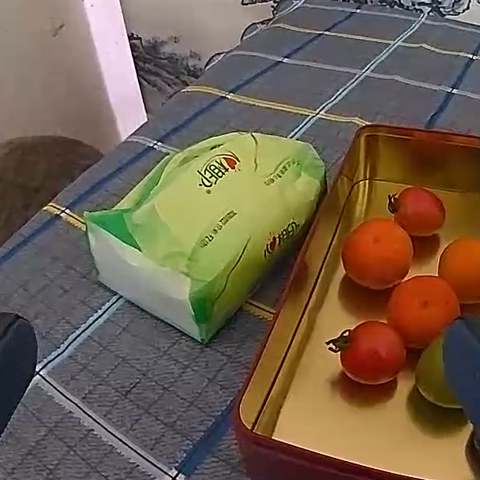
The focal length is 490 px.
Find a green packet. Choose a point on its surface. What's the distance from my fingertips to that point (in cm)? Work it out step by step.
Where the fingertips would meet: pixel (238, 303), depth ~ 13.1 cm
Green packet: pixel (200, 230), depth ~ 25.3 cm
Forward = object depth - fingertip depth = 25.3 - 13.1 = 12.2 cm
Right of the fingertips ~ -2.0 cm
Down from the fingertips ~ -0.7 cm
Total distance = sqrt(forward**2 + right**2 + down**2) = sqrt(12.2**2 + (-2.0)**2 + (-0.7)**2) = 12.4 cm
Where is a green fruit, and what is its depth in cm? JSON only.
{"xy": [429, 372], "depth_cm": 19.9}
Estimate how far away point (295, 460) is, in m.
0.157
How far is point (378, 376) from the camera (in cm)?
20.9
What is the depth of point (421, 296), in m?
0.227
